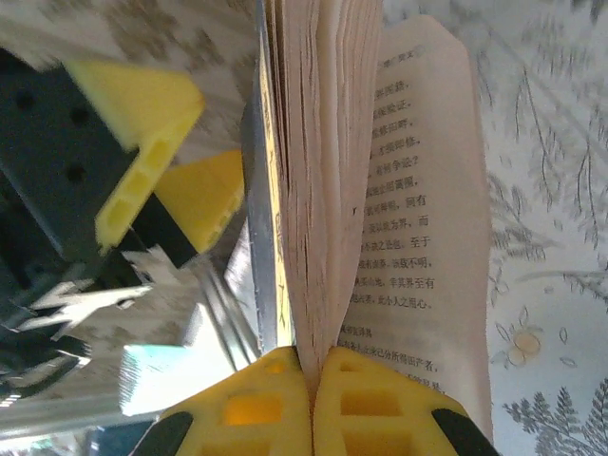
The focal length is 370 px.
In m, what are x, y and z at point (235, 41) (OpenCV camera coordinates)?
(-0.082, -0.213, 0.421)

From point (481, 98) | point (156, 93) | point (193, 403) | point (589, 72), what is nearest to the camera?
point (193, 403)

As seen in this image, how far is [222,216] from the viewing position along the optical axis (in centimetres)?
21.7

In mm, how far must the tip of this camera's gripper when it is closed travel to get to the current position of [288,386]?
23

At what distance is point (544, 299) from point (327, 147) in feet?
0.532

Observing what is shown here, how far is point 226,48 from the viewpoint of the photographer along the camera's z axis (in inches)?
16.58

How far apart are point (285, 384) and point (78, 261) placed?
0.255ft

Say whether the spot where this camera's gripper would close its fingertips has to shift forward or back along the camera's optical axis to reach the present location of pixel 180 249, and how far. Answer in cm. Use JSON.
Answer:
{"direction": "forward", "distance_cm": 12.2}

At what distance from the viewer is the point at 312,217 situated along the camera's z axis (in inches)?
3.37

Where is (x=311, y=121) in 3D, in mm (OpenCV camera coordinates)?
(1, -24, 85)

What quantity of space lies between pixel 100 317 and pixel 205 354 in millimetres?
154

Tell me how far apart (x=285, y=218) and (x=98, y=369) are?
59.7cm

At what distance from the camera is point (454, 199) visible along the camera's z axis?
11.2 cm

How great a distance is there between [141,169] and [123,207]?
14 millimetres

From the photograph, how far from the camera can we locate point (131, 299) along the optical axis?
170 millimetres

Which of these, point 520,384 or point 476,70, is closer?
point 520,384

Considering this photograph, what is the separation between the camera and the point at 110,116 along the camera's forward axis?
10.7 centimetres

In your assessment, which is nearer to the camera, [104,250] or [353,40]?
[353,40]

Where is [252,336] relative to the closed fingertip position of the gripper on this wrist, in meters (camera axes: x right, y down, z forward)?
(-0.063, 0.087, 0.324)

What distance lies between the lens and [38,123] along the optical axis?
10.6 cm

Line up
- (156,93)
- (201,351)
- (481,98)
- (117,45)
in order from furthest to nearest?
(201,351) → (117,45) → (481,98) → (156,93)

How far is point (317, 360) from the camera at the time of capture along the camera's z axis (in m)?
0.081

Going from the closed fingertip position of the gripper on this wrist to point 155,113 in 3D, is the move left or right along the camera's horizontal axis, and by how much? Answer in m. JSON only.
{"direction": "left", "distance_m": 0.048}

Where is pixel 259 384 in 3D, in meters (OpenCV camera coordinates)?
(-0.009, 0.031, 0.073)

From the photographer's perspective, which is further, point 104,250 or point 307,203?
point 104,250

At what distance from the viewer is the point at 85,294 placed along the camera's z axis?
0.426 feet

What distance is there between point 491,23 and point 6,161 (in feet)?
0.866
